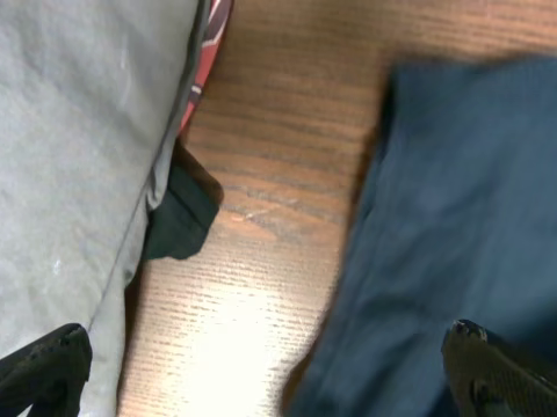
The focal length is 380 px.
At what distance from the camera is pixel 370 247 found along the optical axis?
0.723 ft

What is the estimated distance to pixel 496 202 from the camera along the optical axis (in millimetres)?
218

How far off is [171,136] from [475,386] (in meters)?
0.163

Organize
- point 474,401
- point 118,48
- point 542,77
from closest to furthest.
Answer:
point 474,401 → point 118,48 → point 542,77

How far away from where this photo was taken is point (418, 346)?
8.82 inches

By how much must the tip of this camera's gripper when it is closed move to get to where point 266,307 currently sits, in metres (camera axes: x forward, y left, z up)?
(0.128, 0.004, -0.025)

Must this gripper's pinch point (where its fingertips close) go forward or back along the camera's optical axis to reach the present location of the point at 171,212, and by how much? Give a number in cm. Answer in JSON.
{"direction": "forward", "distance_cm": 10.6}

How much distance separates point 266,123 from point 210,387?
16.2cm

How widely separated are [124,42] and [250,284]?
0.144 meters

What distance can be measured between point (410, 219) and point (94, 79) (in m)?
0.183

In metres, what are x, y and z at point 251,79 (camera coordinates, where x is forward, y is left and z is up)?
(0.214, 0.016, 0.074)

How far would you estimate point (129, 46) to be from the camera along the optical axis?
0.179 metres

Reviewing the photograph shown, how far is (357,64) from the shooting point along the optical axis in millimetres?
214

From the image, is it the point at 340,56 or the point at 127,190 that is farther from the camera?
the point at 340,56

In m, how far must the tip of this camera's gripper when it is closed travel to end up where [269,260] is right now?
0.126

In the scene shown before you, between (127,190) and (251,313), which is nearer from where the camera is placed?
(127,190)

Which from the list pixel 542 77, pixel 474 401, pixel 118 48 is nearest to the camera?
pixel 474 401

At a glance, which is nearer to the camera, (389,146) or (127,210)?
(127,210)

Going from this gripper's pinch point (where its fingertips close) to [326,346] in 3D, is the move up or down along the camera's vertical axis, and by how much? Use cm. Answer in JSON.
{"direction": "down", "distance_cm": 4.9}

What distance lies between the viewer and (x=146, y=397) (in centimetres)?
22.8

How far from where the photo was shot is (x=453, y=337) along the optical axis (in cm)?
9.2

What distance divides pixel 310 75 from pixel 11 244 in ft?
0.599

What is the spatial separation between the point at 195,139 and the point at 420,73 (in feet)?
0.436

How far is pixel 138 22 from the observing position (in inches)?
7.05

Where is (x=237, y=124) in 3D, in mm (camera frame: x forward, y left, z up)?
(216, 24, 48)

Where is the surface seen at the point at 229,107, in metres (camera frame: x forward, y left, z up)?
(0.215, 0.028, 0.058)

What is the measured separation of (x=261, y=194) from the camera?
0.219m
